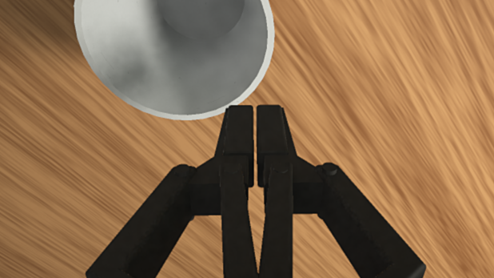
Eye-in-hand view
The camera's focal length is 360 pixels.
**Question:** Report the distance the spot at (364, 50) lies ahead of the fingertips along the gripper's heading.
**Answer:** 10.1 cm

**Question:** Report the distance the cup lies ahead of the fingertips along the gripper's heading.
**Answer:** 9.9 cm

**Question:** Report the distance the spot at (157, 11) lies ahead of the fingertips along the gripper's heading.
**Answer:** 9.6 cm

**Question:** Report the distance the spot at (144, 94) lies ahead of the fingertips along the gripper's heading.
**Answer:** 3.3 cm

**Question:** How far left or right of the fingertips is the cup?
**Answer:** left 5.1 cm

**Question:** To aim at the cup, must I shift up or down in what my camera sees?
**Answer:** up

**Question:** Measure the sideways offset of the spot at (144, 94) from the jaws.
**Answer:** left 5.6 cm

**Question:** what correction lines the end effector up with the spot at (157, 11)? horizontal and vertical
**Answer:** left 6.0 cm, up 2.3 cm

